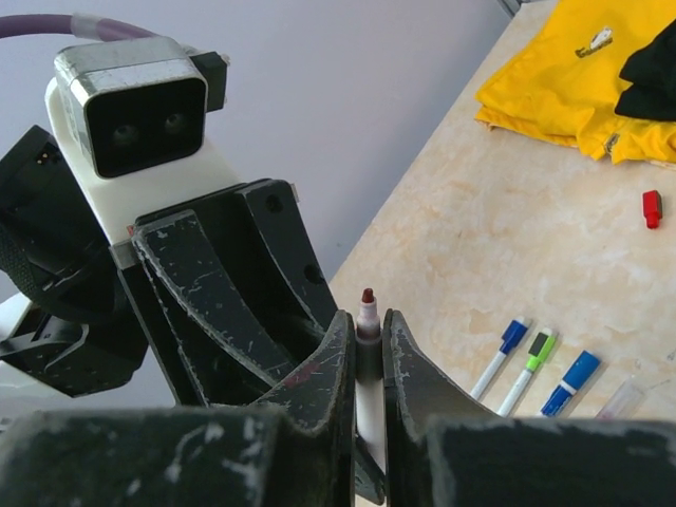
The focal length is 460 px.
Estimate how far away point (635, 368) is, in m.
0.352
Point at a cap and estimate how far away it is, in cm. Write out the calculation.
Pixel: (586, 363)
Edge pixels: (569, 386), (593, 355)
Apparent size = √((593 − 569)² + (386 − 355)²) = 39 px
Real size ≈ 3.2 cm
Distance from the camera = focal length × real size / apparent size = 460 × 3.2 / 39 = 37.7 cm
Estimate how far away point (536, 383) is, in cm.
40.7
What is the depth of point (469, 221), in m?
0.581
